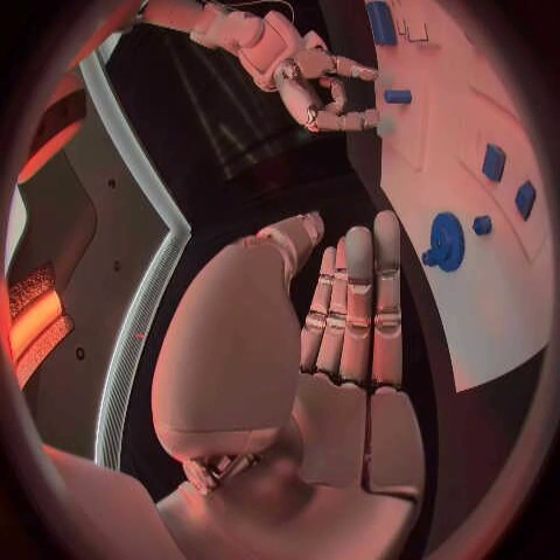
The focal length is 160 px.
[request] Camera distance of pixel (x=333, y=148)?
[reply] Approximately 0.947 metres.
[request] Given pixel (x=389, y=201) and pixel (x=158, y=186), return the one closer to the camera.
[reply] Closer: pixel (x=389, y=201)
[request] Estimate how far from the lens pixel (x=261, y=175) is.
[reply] Roughly 1.168 metres from the viewpoint.
